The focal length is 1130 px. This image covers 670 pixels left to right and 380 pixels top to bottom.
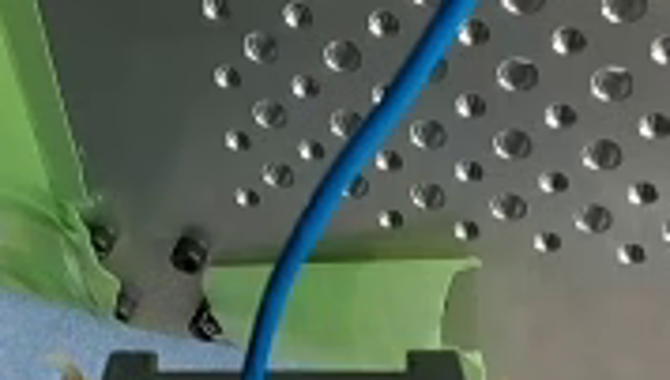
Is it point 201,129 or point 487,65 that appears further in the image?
point 201,129

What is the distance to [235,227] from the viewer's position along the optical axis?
320mm

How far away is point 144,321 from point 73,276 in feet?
0.089

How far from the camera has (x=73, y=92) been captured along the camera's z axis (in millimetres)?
302

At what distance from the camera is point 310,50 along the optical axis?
270 millimetres

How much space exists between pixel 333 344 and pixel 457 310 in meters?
0.037

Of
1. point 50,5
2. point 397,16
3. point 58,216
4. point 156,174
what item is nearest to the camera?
point 397,16

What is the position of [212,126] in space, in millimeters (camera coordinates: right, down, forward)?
(-32, -17, 296)

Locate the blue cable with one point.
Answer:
(397,92)

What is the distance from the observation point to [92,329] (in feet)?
1.274

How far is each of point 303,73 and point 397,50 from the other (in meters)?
0.025

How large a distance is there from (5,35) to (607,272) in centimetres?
16.8

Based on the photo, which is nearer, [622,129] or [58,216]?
[622,129]

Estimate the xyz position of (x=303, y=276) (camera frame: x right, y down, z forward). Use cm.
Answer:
(-0.9, 2.5, 32.2)

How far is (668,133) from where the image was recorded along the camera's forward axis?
260mm

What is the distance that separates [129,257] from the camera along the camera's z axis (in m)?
0.342

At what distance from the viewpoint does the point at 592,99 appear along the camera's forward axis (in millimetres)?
259

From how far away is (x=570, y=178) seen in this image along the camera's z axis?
0.276 meters
